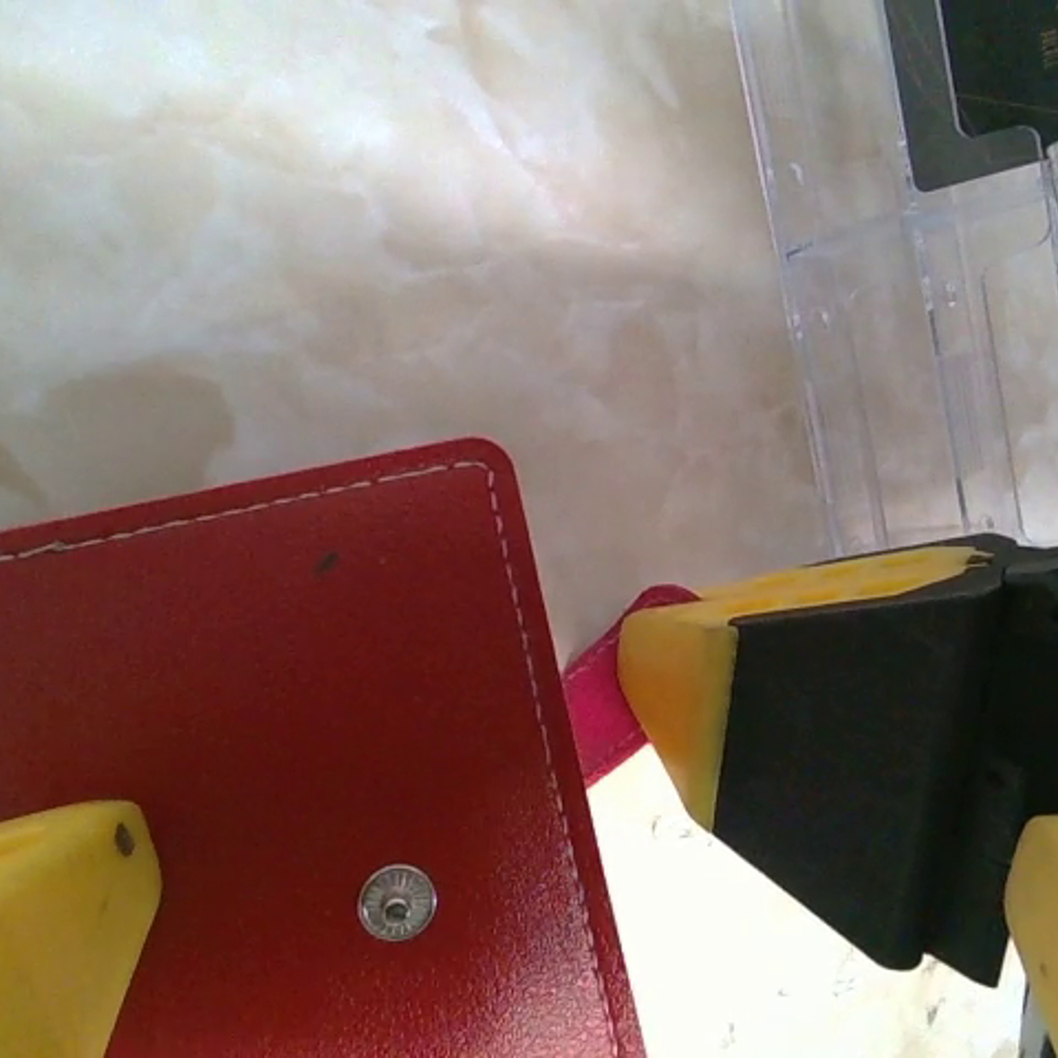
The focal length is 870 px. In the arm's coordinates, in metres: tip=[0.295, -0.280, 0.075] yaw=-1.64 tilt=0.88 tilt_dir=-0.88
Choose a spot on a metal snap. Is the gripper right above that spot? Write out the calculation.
Metal snap: pixel (397, 902)
Where the gripper would land: (465, 816)
Offset right in the image ~ -0.006 m
Offset up in the image ~ -0.010 m
Image right, in the arm's axes = (cos(yaw), sin(yaw)) = (cos(-1.64), sin(-1.64)) = (-0.069, -0.998)
Image up, in the arm's axes = (-sin(yaw), cos(yaw)) = (0.998, -0.069)
Move = offset right * image right + offset up * image up = -0.006 * (-0.069, -0.998) + (-0.010) * (0.998, -0.069) = (-0.010, 0.007) m
Target = tip + move = (0.295, -0.280) + (-0.010, 0.007) = (0.285, -0.273) m
Length of the move = sqrt((-0.010)**2 + 0.007**2) = 0.012 m
Lined up (within 0.02 m)? 0.012 < 0.02, so yes
